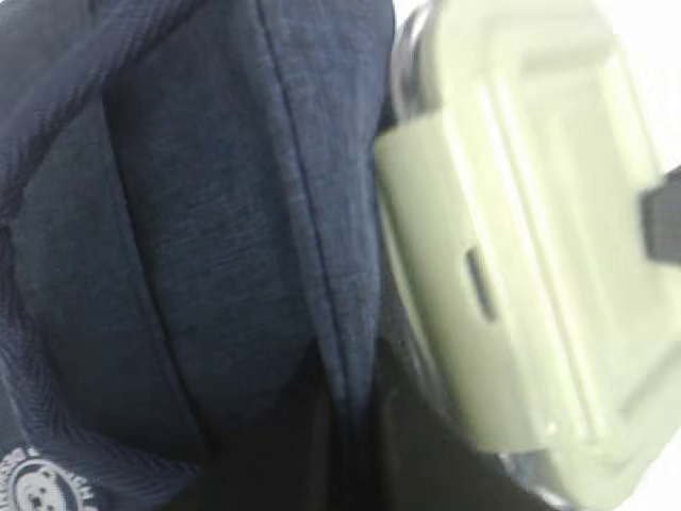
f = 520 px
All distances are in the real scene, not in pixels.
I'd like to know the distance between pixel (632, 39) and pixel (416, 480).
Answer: about 622 millimetres
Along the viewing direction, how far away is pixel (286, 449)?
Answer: about 76 millimetres
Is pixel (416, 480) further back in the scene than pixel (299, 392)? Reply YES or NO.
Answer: NO
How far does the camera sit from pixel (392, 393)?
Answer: about 92 millimetres
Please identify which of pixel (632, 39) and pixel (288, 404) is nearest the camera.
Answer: pixel (288, 404)
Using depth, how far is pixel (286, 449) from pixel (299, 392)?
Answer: about 18 millimetres
